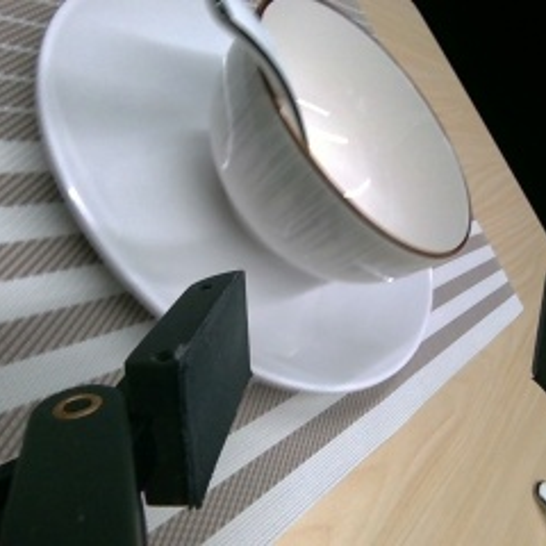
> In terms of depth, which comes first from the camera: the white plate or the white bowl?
the white plate
